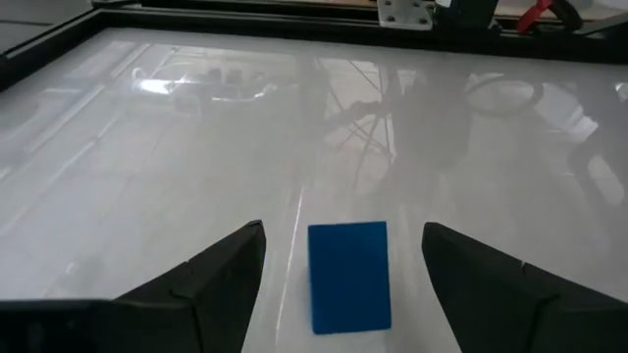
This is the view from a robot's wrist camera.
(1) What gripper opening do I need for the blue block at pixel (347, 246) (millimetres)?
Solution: 28
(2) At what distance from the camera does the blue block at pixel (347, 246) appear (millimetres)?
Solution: 117
